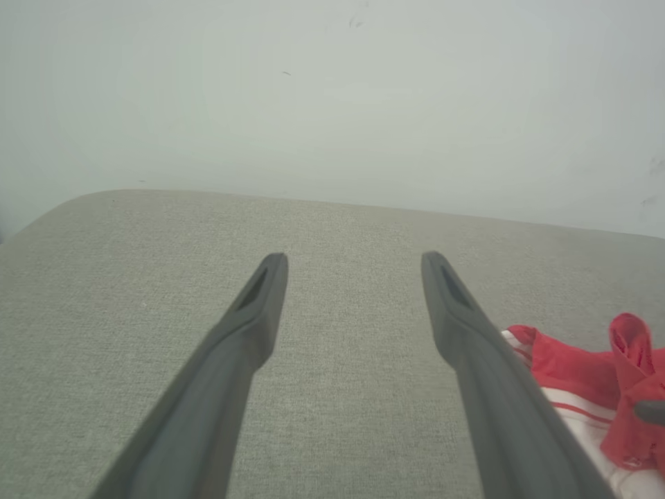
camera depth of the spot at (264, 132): 24.9 inches
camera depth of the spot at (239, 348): 2.9 inches
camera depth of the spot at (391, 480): 8.4 inches
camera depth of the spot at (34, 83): 23.1 inches
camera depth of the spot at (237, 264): 14.4 inches
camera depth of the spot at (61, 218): 17.3 inches
